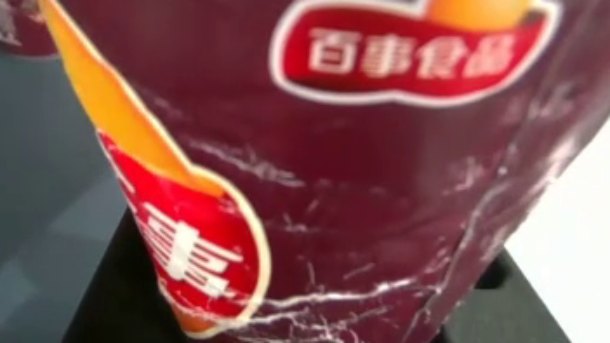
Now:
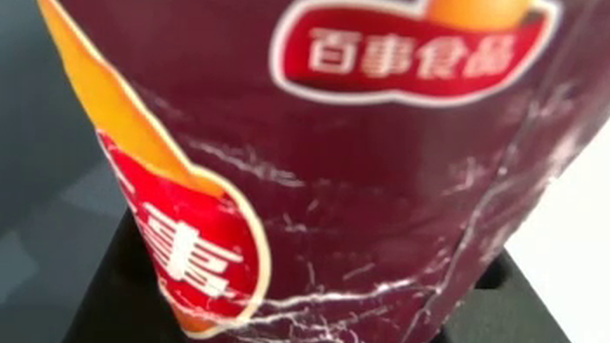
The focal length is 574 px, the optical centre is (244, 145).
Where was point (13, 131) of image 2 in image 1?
out of view
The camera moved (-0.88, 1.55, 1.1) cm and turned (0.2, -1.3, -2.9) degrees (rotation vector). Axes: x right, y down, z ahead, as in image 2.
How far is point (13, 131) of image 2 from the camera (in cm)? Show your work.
Match in image 1: out of view, so can't triangulate
Depth by eye ~ 28.6 cm
